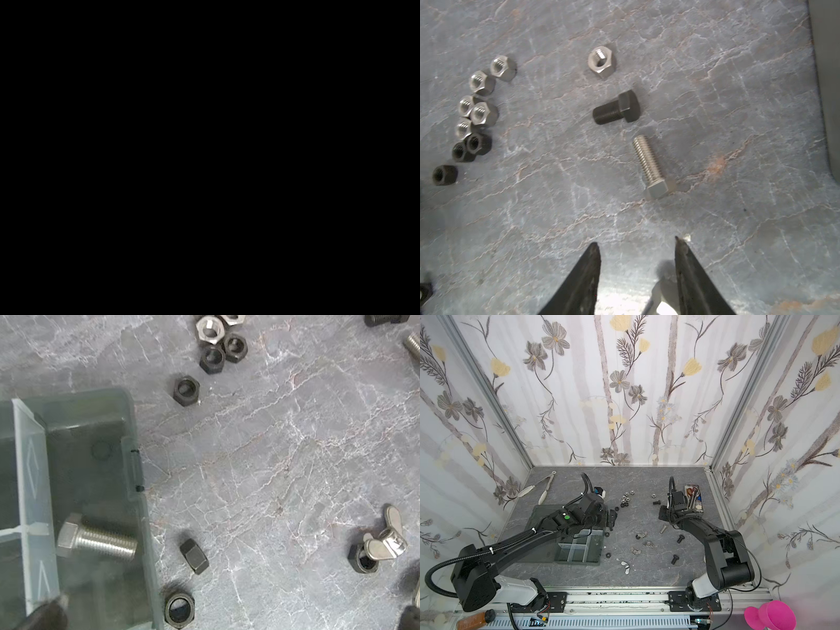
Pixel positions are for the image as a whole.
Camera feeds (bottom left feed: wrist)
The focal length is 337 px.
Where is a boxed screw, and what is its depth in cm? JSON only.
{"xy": [96, 542], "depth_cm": 22.5}
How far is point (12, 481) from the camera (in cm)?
23.8
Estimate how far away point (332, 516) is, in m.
0.284
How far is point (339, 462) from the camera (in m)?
0.299
